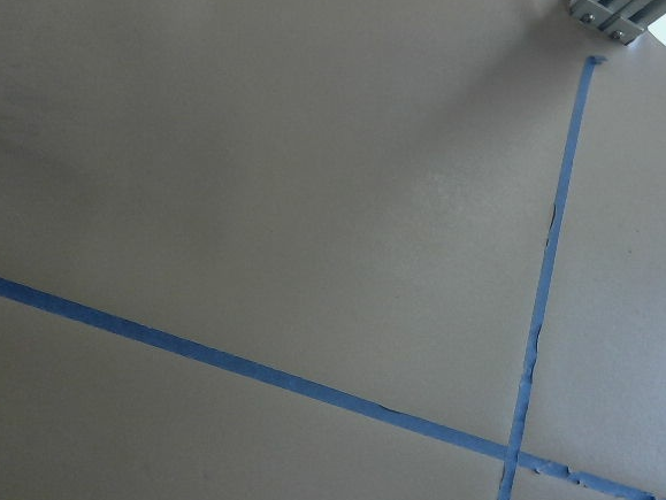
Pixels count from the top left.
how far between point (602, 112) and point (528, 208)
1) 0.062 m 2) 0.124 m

2)

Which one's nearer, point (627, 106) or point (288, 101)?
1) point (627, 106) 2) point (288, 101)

2)

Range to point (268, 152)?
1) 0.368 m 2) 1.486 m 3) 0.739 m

1)

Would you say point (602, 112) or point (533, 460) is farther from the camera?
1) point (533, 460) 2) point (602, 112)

2)

